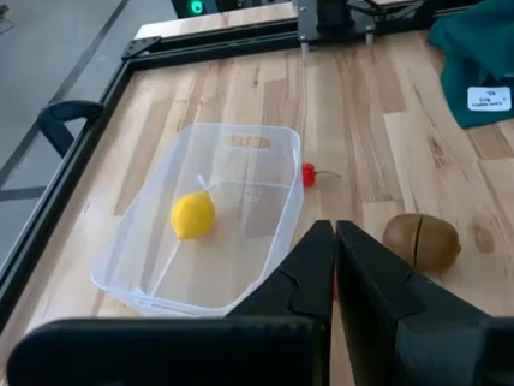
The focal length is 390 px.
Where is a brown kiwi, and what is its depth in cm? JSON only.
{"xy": [420, 239], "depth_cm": 33.7}
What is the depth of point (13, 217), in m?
1.759
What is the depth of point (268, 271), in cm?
38.1
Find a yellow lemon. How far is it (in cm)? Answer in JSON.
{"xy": [191, 214], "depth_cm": 41.5}
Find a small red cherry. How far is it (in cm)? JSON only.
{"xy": [308, 172], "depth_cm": 45.7}
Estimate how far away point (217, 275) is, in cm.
38.8
